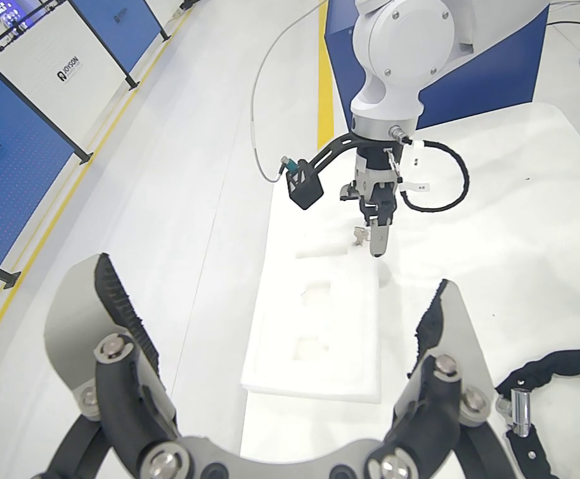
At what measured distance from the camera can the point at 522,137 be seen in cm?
58.1

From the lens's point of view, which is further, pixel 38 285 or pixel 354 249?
pixel 38 285

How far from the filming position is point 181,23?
495.5cm

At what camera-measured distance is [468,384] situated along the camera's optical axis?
0.267ft

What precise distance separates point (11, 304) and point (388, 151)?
283.1 centimetres

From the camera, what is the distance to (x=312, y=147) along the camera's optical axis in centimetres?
183.0

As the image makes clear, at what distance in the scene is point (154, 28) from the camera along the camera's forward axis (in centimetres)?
447.9

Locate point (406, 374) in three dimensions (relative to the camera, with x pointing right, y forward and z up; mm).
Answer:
(160, 405, -186)

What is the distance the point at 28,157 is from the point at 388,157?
337.0 centimetres

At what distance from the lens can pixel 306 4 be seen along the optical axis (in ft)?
10.631

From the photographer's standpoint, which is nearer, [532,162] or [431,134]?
[532,162]

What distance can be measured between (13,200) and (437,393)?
337.7 cm

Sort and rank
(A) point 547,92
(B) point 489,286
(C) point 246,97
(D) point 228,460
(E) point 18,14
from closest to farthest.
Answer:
1. (D) point 228,460
2. (B) point 489,286
3. (A) point 547,92
4. (C) point 246,97
5. (E) point 18,14

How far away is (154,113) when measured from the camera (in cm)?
309.4

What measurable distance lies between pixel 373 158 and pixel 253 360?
0.338 meters

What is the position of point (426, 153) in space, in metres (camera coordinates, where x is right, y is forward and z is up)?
(0.284, 0.646, 0.178)

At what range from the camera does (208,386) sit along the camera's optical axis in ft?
3.801

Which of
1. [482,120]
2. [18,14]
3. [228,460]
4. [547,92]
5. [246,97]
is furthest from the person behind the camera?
[18,14]

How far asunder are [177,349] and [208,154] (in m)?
1.420

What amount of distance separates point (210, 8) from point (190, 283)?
506.2cm

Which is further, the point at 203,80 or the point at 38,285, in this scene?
the point at 203,80

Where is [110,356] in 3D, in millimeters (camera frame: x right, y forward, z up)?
(-50, 79, -32)

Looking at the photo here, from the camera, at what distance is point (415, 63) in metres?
0.294
